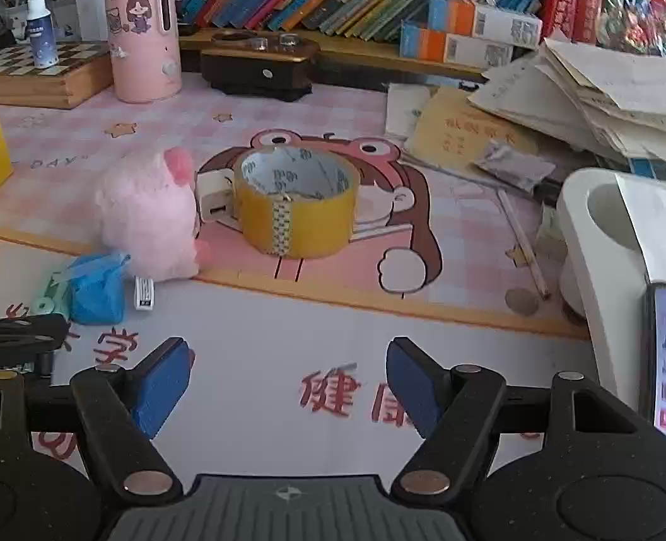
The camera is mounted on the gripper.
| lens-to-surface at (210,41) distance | 0.56 metres. |
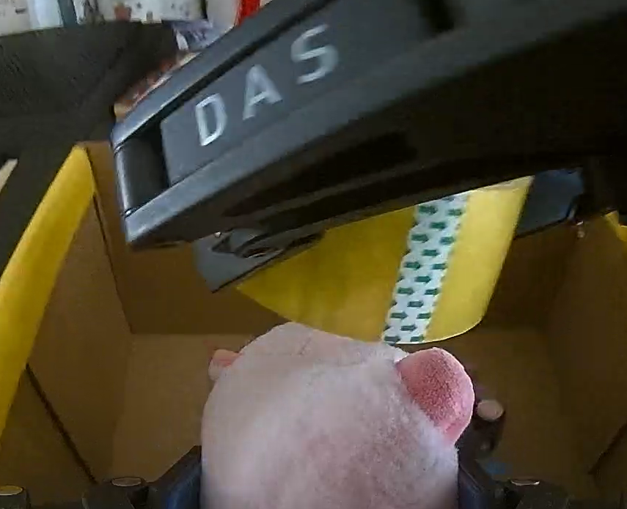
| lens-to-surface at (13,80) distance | 0.48 metres. |
